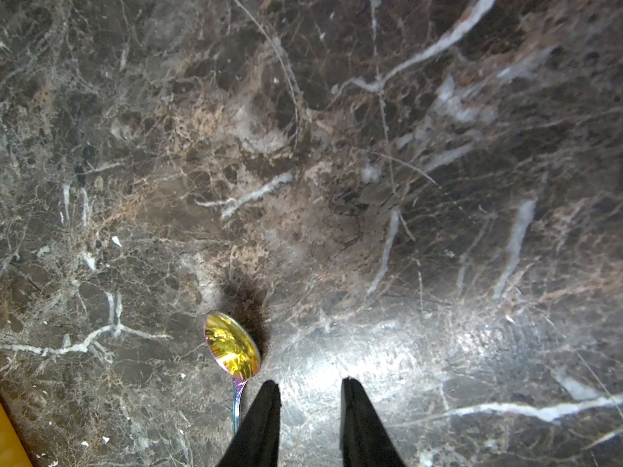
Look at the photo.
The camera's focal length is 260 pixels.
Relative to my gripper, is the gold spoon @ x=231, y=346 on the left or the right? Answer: left
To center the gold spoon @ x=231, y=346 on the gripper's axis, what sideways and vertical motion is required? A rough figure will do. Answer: 4 centimetres to the left / 3 centimetres down
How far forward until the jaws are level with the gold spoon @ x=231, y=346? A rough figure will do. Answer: approx. 5 centimetres
